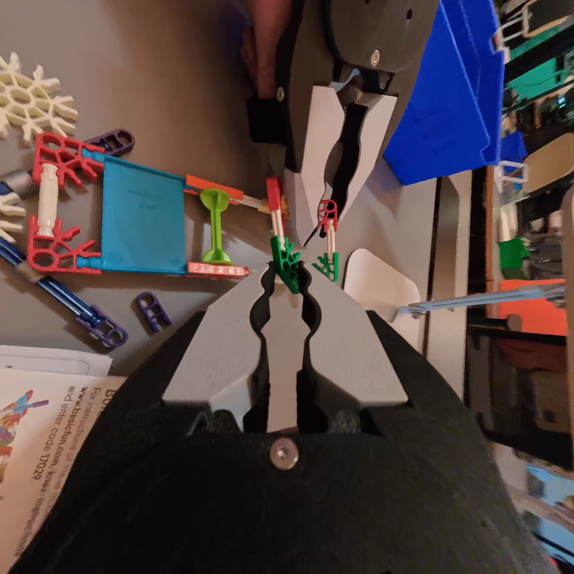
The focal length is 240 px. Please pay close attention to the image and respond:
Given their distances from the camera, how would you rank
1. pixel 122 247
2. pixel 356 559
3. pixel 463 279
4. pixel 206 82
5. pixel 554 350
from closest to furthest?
pixel 356 559 → pixel 122 247 → pixel 206 82 → pixel 463 279 → pixel 554 350

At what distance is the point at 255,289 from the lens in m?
0.106

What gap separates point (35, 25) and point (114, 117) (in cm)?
4.4

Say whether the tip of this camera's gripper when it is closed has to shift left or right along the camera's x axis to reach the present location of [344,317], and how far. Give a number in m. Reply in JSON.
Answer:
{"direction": "right", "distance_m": 0.021}

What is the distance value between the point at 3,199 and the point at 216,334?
11.2cm

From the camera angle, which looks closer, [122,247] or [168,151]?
[122,247]

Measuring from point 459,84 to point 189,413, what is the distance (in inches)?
12.46

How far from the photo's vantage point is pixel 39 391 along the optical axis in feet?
0.297

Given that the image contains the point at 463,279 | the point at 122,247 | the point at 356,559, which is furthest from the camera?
the point at 463,279

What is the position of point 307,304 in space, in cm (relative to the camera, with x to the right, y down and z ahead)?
(0.9, 0.8, 10.7)

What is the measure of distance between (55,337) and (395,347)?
0.150 m

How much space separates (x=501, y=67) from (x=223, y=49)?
379 mm

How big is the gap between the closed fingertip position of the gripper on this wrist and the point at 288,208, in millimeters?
51

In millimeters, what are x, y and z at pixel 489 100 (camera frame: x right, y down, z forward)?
(263, -241, 312)

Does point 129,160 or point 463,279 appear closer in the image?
point 129,160

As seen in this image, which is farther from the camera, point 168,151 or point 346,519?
point 168,151

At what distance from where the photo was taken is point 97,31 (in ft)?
0.429

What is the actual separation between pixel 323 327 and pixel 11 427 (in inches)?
4.60

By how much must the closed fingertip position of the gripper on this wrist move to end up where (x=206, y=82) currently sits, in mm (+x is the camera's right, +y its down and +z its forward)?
(-57, -129, 16)

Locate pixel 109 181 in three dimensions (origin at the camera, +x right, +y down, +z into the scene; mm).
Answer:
(-90, -53, 122)

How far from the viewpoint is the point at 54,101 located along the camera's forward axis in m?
0.115

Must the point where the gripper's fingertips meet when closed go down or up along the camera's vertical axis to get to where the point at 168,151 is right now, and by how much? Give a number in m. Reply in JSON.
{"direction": "up", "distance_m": 0.070}

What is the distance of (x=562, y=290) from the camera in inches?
6.60

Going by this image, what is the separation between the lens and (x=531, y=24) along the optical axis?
6.145ft

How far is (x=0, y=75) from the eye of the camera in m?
0.105

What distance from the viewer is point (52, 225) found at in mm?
105

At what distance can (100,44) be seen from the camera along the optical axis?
0.132 metres
